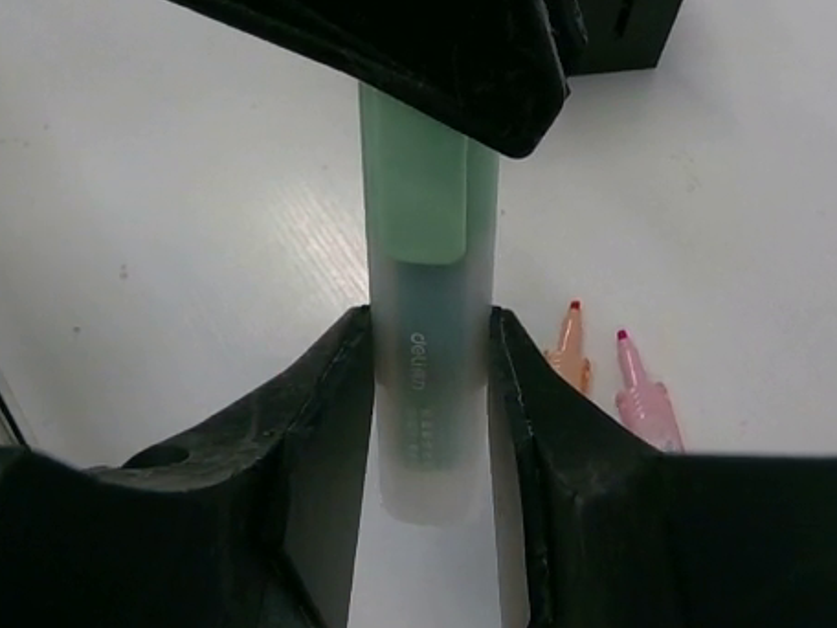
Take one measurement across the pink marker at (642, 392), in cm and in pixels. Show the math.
Physical size ~ 2.7 cm
Endpoints: (616, 401), (665, 386)
Size in the image = sqrt((665 - 616)**2 + (401 - 386)**2) = 51 px
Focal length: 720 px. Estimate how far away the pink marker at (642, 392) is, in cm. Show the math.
Distance = focal length * physical size / size in the image = 720 * 2.7 / 51 = 38.1 cm
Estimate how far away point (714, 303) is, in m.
0.399
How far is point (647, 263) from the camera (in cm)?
40.9
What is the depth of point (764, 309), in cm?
39.7
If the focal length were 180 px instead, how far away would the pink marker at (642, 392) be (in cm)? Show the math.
Distance = focal length * physical size / size in the image = 180 * 2.7 / 51 = 9.5 cm
